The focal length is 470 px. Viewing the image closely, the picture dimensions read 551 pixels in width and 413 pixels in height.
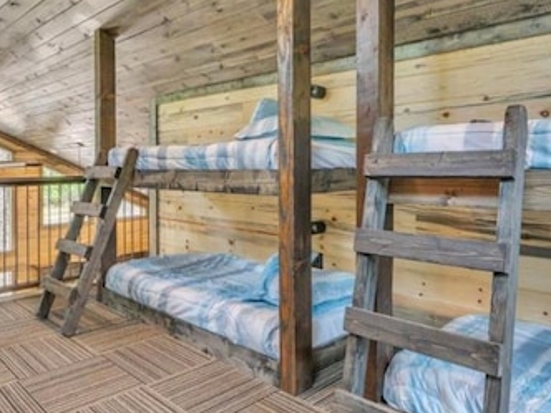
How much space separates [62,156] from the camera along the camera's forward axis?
6.88 meters

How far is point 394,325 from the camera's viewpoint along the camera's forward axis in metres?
1.46

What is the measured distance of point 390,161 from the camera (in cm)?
156

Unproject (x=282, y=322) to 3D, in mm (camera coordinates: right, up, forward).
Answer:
(16, -500, 2064)

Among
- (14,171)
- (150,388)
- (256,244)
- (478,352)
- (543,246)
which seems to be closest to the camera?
(478,352)

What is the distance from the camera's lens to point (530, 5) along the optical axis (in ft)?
7.59

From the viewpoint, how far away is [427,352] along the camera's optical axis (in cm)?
141

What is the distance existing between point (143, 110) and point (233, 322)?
9.76ft

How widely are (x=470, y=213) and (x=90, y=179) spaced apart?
2246 mm

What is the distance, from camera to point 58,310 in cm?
290

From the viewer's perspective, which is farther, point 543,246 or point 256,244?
point 256,244

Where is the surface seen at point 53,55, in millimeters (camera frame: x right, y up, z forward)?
(-1890, 1290, 3670)

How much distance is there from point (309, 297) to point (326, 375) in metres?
0.41

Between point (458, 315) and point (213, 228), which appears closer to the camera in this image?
point (458, 315)

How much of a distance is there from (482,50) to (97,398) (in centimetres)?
248

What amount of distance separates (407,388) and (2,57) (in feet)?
13.8

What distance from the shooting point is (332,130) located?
8.04 ft

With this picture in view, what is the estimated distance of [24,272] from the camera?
665 centimetres

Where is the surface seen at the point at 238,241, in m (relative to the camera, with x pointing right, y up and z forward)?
(-0.33, -0.28, 3.84)

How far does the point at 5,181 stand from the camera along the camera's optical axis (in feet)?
8.85

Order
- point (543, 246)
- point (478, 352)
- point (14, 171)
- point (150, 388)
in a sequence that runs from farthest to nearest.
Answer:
point (14, 171) → point (543, 246) → point (150, 388) → point (478, 352)

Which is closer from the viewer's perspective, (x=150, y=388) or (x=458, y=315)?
(x=150, y=388)

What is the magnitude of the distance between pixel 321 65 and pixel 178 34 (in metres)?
1.01
